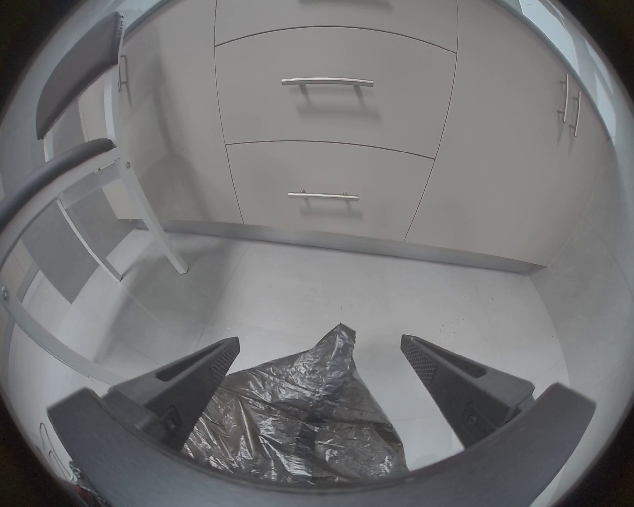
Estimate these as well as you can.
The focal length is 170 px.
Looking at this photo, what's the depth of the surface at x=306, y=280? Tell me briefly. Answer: Maybe 18.7 inches.
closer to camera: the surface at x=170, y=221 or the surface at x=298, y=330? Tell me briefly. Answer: Should be the surface at x=298, y=330.
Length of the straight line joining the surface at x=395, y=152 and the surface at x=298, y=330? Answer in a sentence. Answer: It's about 16.9 inches.
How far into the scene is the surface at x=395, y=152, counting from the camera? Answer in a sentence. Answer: It's 11.4 inches away.
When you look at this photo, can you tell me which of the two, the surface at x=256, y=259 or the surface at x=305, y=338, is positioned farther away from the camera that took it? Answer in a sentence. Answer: The surface at x=256, y=259 is farther.
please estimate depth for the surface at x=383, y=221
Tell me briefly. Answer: About 15.9 inches.
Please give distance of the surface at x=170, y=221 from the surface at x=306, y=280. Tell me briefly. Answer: Roughly 25.4 inches in a straight line.
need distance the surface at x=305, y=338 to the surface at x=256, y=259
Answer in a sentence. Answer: I'd say 11.6 inches.
